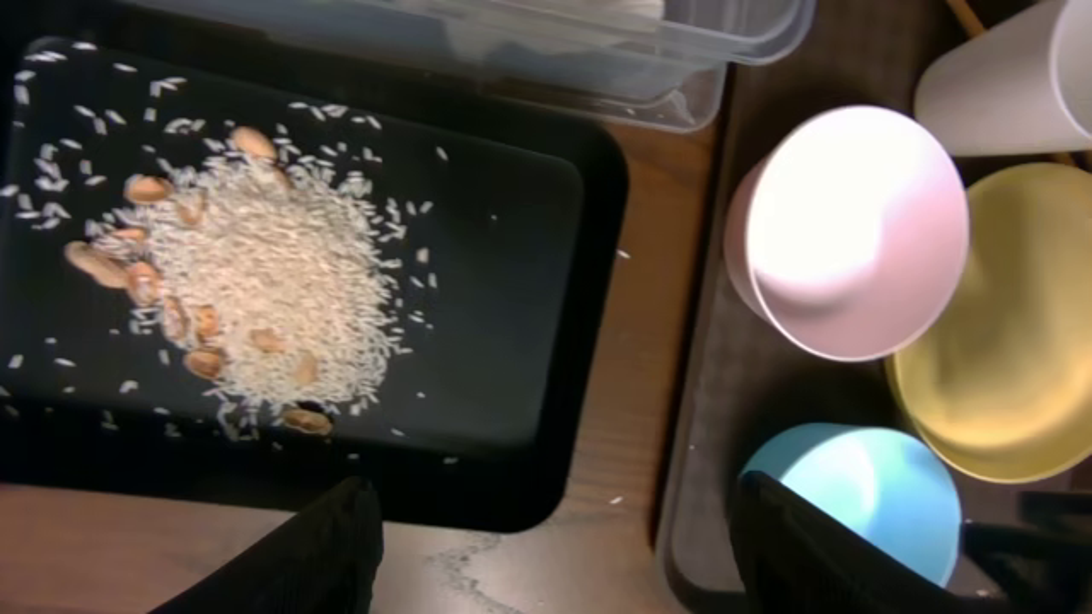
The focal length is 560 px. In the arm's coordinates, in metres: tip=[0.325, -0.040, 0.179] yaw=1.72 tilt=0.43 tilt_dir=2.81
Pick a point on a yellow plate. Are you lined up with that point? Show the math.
Yellow plate: pixel (992, 377)
Going straight down, the gripper lands at: (470, 347)
Gap right in the picture ~ 0.317 m
Gap up in the picture ~ -0.024 m
Picture right, in the arm's axes = (cos(yaw), sin(yaw)) = (cos(1.72), sin(1.72)) = (-0.149, 0.989)
Picture up, in the arm's axes = (-sin(yaw), cos(yaw)) = (-0.989, -0.149)
Move = gap right * picture right + gap up * picture up = 0.317 * (-0.149, 0.989) + (-0.024) * (-0.989, -0.149) = (-0.023, 0.317) m
Goal = tip + move = (0.325, -0.040) + (-0.023, 0.317) = (0.302, 0.277) m
Distance to move = sqrt((-0.023)**2 + 0.317**2) = 0.318 m
Lined up (within 0.02 m)? 0.318 >= 0.02, so no
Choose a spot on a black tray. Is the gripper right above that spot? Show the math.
Black tray: pixel (514, 232)
Going straight down, the gripper lands at: (470, 347)
Gap right in the picture ~ 0.022 m
Gap up in the picture ~ 0.056 m
Picture right, in the arm's axes = (cos(yaw), sin(yaw)) = (cos(1.72), sin(1.72)) = (-0.149, 0.989)
Picture up, in the arm's axes = (-sin(yaw), cos(yaw)) = (-0.989, -0.149)
Move = gap right * picture right + gap up * picture up = 0.022 * (-0.149, 0.989) + 0.056 * (-0.989, -0.149) = (-0.059, 0.013) m
Goal = tip + move = (0.325, -0.040) + (-0.059, 0.013) = (0.266, -0.027) m
Distance to move = sqrt((-0.059)**2 + 0.013**2) = 0.060 m
Lined up (within 0.02 m)? 0.060 >= 0.02, so no
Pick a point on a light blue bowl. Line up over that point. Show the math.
Light blue bowl: pixel (871, 476)
Going straight down, the gripper lands at: (470, 347)
Gap right in the picture ~ 0.219 m
Gap up in the picture ~ -0.074 m
Picture right, in the arm's axes = (cos(yaw), sin(yaw)) = (cos(1.72), sin(1.72)) = (-0.149, 0.989)
Picture up, in the arm's axes = (-sin(yaw), cos(yaw)) = (-0.989, -0.149)
Move = gap right * picture right + gap up * picture up = 0.219 * (-0.149, 0.989) + (-0.074) * (-0.989, -0.149) = (0.041, 0.228) m
Goal = tip + move = (0.325, -0.040) + (0.041, 0.228) = (0.366, 0.188) m
Distance to move = sqrt(0.041**2 + 0.228**2) = 0.232 m
Lined up before the move (within 0.02 m)? 0.232 >= 0.02, so no
